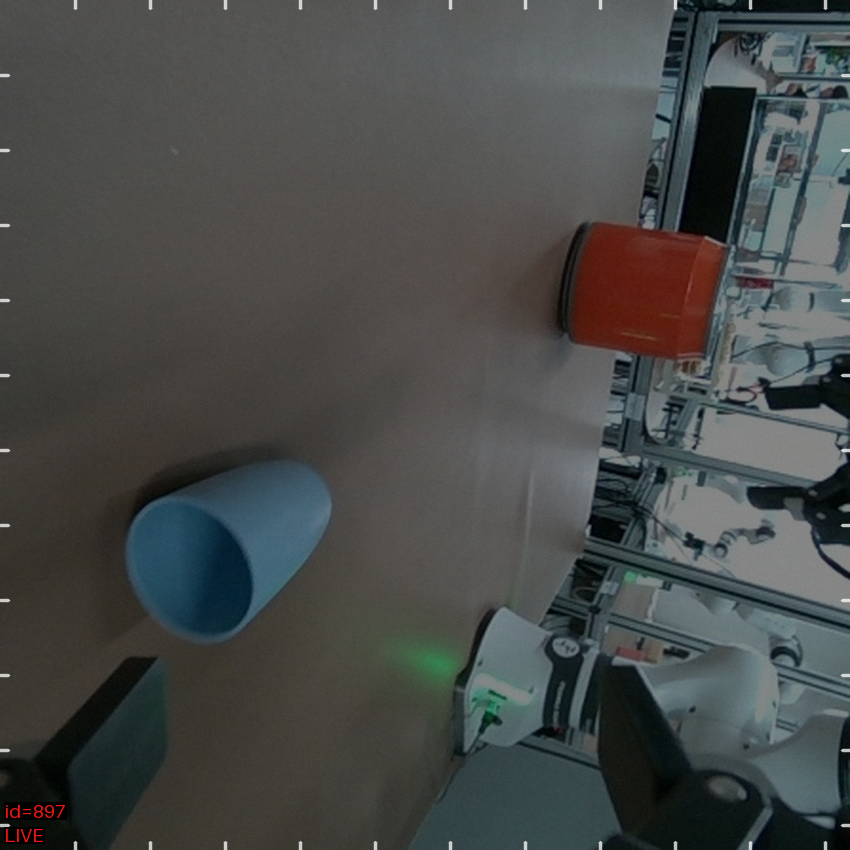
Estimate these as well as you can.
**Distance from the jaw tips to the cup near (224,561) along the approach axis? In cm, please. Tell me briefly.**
The approach-axis offset between the TCP and the cup near (224,561) is 25.2 centimeters.

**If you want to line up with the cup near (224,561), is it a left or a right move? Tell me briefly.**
The side of the gripper that the cup near (224,561) is on is the left.

